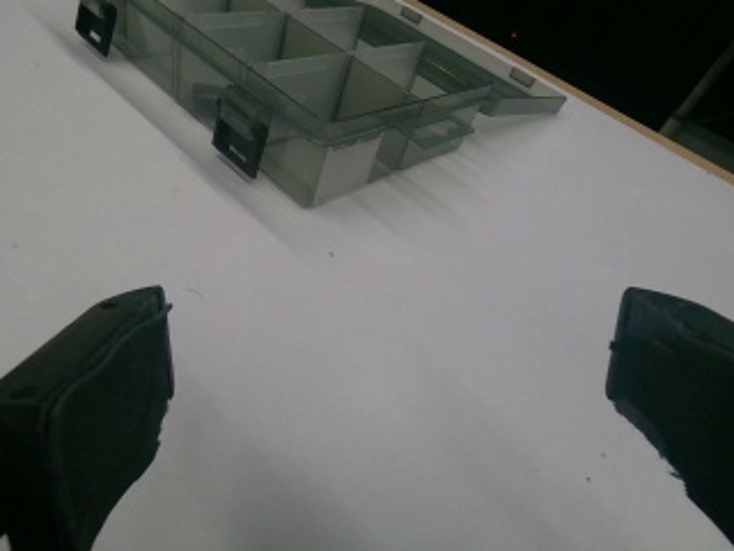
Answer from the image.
**Question:** Depth of the point at (590, 327) from the viewer, in centimeters? Round it.
**Answer:** 22 cm

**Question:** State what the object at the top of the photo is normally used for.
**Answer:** It is normally used for storing and sorting small items in separate compartments.

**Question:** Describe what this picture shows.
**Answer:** Two dark gripper fingers reach over a white surface toward a translucent, grey-green plastic case with divided compartments and black latches.

**Question:** In this picture, how far from the camera is the box at (308, 79), in centimeters? Round it.
**Answer:** 23 cm

**Question:** Is the point at (280, 288) nearer the camera than the point at (512, 33), or is it the reverse?
**Answer:** the point at (280, 288)

**Question:** Does the gap between the lens and the point at (418, 223) exceed 40 cm?
**Answer:** no

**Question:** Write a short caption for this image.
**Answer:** Gripper facing a compartment organizer

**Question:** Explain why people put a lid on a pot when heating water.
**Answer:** A lid traps heat and steam, so the water boils faster.

